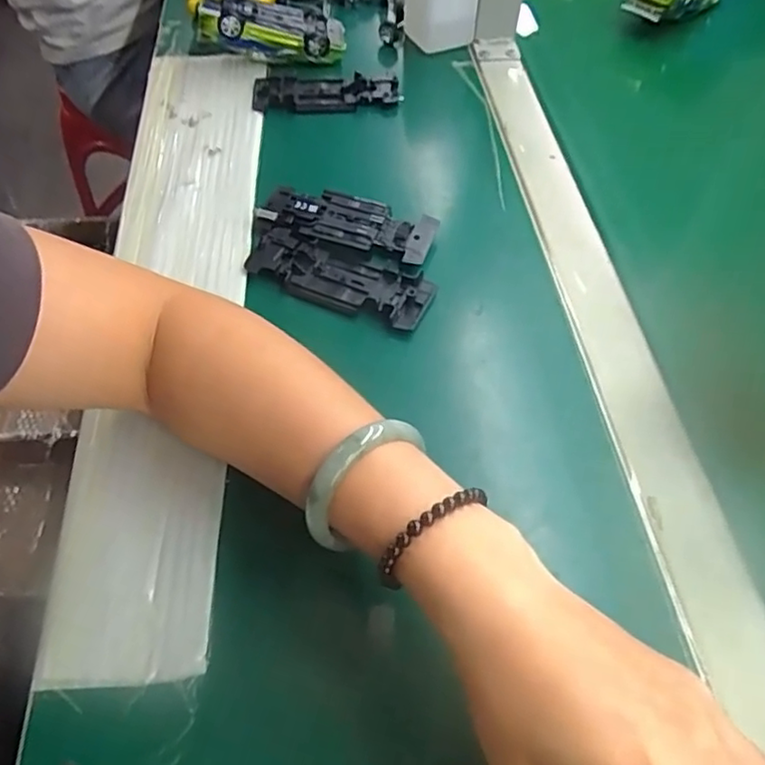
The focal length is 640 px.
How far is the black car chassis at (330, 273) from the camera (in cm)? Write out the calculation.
Endpoints: (253, 250), (427, 310)
Physical size ≈ 12.4 cm
Size in pixels = √((427 − 253)² + (310 − 250)²) = 184 px
Distance from the camera = focal length × physical size ÷ size in pixels = 640 × 12.4 ÷ 184 = 43.1 cm
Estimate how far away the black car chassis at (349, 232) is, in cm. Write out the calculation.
Endpoints: (267, 199), (432, 245)
Physical size ≈ 12.1 cm
Size in pixels = √((432 − 267)² + (245 − 199)²) = 171 px
Distance from the camera = focal length × physical size ÷ size in pixels = 640 × 12.1 ÷ 171 = 45.3 cm
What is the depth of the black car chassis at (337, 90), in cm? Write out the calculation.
Endpoints: (252, 96), (399, 90)
Physical size ≈ 12.8 cm
Size in pixels = √((399 − 252)² + (96 − 90)²) = 147 px
Distance from the camera = focal length × physical size ÷ size in pixels = 640 × 12.8 ÷ 147 = 55.7 cm
